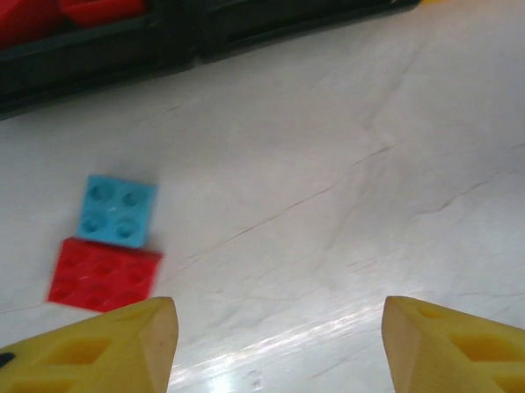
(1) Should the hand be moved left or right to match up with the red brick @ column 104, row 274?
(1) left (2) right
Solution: 1
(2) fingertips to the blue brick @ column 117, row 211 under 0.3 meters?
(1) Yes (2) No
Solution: 1
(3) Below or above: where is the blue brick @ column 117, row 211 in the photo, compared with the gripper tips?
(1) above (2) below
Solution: 1
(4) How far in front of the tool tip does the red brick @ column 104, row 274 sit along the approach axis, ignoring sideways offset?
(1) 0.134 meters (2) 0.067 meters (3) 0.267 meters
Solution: 2
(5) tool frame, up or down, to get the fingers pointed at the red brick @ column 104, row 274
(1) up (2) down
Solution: 2
